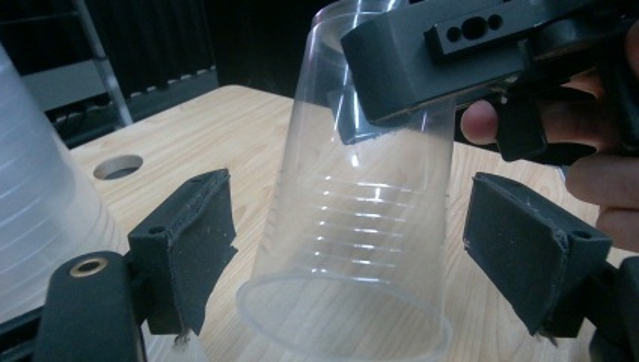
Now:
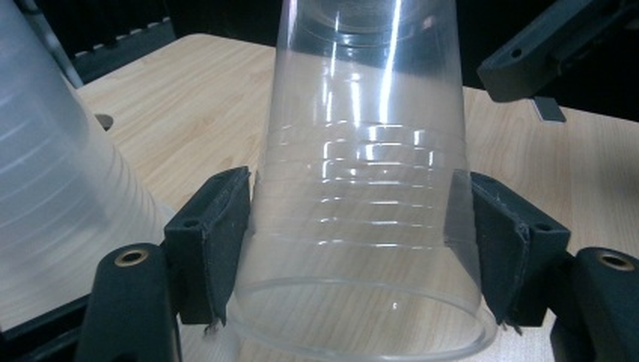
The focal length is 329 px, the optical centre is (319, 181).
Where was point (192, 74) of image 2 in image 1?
[222, 122]
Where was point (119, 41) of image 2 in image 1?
[170, 85]
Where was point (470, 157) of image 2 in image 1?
hidden
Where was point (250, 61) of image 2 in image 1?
[278, 113]
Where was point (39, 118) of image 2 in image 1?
[27, 185]
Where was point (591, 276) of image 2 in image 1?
on the gripper
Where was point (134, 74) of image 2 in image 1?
[170, 119]
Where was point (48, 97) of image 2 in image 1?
[40, 166]
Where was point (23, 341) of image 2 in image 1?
on the gripper
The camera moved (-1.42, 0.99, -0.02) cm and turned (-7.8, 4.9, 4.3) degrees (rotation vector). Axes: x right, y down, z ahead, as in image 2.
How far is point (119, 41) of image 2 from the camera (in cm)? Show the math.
Match in image 1: (170, 85)
Lens distortion: small
With the camera's turn undone = (170, 85) rotated by (7.8, -4.9, -4.3) degrees = (117, 42)
Disparity in x = 117 − 119 = -2 px, too small to triangulate
Estimated depth ≈ 205.2 cm
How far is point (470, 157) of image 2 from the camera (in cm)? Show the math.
Match in image 1: hidden, so can't triangulate
Estimated depth ≈ 28.8 cm
